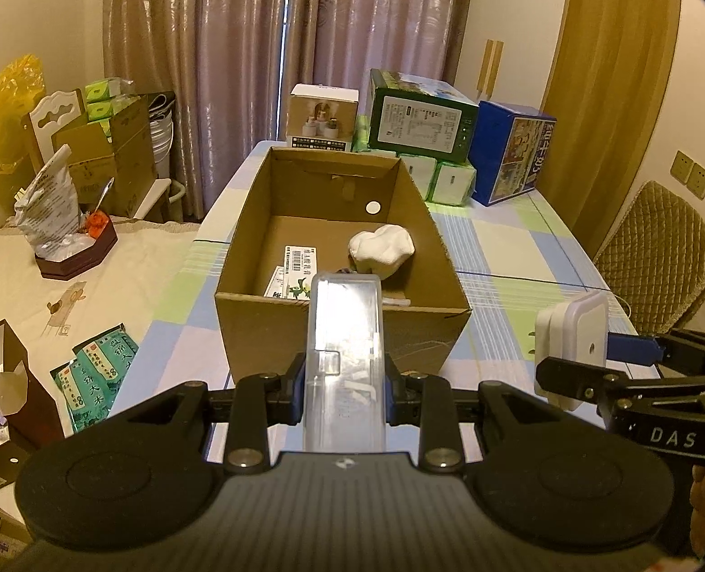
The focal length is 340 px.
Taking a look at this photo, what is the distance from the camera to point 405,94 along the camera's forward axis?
1.779ft

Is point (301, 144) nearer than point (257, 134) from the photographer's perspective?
Yes

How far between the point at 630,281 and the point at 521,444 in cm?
117.1

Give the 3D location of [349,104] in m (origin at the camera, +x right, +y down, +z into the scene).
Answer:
(-0.004, -0.349, 0.586)

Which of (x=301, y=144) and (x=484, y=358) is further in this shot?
(x=301, y=144)

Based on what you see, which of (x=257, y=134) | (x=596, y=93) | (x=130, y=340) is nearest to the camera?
(x=130, y=340)

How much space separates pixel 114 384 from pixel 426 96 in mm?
818

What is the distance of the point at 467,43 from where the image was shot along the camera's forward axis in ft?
3.798

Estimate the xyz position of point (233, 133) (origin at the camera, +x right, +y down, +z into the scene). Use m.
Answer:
(-0.617, -0.788, 1.551)

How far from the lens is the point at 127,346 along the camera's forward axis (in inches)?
23.92

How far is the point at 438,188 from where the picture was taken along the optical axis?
0.668 meters

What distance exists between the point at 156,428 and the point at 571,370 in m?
0.177

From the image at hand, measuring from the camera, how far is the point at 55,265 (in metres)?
0.699

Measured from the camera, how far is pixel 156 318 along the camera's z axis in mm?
378

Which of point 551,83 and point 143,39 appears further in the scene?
point 143,39

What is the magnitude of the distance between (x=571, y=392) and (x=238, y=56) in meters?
1.755

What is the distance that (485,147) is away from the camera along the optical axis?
654 millimetres

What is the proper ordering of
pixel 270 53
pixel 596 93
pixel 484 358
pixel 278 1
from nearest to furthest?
pixel 484 358 → pixel 596 93 → pixel 278 1 → pixel 270 53

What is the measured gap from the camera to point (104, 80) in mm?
894

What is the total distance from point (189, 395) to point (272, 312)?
0.178 metres

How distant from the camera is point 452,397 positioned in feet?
0.284

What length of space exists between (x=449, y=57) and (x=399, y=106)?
3.704 ft

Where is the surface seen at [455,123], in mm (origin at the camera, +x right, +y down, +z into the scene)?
(200, -312, 575)
